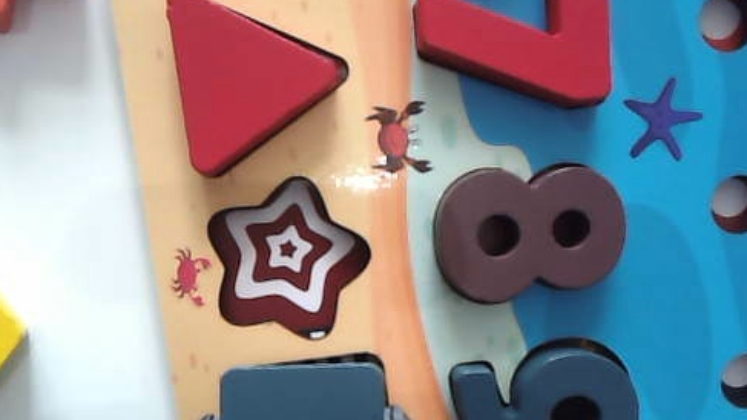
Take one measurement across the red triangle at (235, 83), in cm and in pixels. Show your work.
Real size ≈ 3.1 cm
Opposite edges: (197, 170), (262, 23)
Apparent size = √((262 − 197)² + (170 − 23)²) = 161 px
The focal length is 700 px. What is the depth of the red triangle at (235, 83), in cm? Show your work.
Distance = focal length × real size ÷ apparent size = 700 × 3.1 ÷ 161 = 13.5 cm
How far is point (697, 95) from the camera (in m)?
0.146
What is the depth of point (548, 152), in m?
0.146
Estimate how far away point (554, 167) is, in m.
0.145
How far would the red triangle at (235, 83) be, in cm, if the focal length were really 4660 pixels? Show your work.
Distance = focal length × real size ÷ apparent size = 4660 × 3.1 ÷ 161 = 89.7 cm
